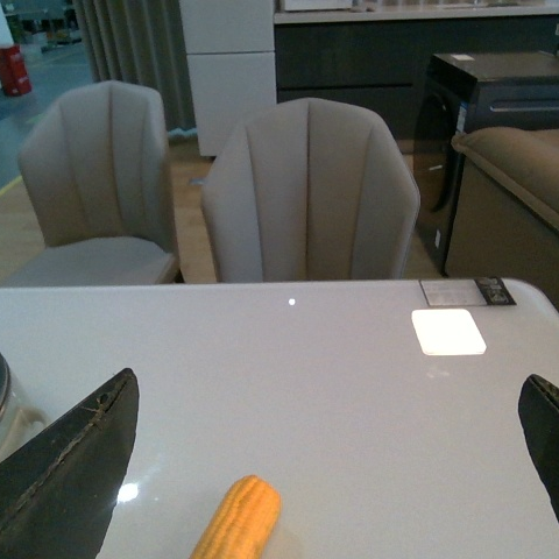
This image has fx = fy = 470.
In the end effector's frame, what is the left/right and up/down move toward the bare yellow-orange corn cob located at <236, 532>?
left: 5.0 centimetres, down: 28.1 centimetres
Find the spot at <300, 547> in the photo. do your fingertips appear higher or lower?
higher
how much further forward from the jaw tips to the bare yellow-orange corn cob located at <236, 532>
about 14.0 centimetres
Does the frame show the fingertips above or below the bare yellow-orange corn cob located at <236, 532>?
above
